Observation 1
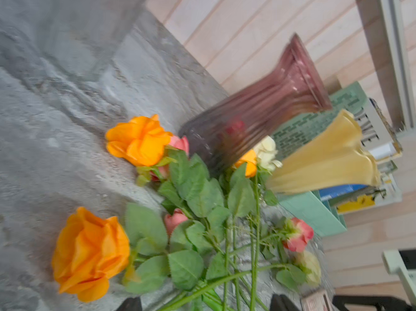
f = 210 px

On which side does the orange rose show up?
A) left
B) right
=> A
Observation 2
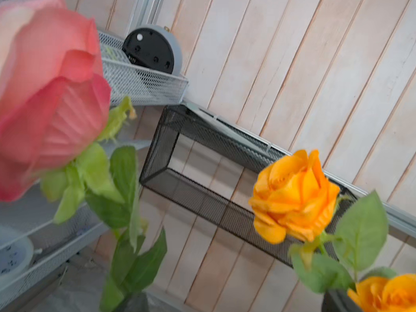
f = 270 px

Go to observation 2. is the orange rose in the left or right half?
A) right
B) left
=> A
